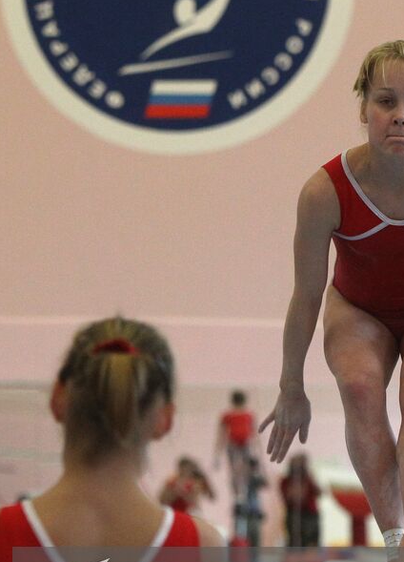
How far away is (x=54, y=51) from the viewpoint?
40.6 ft

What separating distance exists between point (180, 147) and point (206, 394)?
1.35 metres

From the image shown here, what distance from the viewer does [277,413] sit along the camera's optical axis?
20.3 ft

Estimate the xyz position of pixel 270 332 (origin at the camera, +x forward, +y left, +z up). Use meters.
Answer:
(12.37, -0.37, -0.28)

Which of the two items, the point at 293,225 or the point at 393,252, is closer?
the point at 393,252

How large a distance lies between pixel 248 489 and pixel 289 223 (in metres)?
1.48

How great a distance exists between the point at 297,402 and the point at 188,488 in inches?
244

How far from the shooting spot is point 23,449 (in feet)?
40.8

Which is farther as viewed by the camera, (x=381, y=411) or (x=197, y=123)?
(x=197, y=123)

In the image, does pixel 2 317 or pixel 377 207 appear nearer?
pixel 377 207

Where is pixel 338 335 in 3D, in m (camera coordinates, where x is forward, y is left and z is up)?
(5.91, -0.35, -0.14)

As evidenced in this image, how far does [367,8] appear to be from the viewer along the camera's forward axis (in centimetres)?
1227

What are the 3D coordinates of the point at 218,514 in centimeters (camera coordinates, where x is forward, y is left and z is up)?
(1247, -9, -127)

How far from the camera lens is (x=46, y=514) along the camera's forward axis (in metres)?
3.54

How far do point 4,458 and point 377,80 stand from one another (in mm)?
7254

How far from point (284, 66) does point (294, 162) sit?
53cm

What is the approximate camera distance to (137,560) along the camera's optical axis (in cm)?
357

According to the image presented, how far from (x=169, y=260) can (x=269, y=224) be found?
0.57 meters

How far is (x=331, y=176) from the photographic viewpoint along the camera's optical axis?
5.84 meters

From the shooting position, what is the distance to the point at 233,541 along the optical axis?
41.2 ft

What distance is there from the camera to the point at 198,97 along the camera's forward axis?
41.0 feet
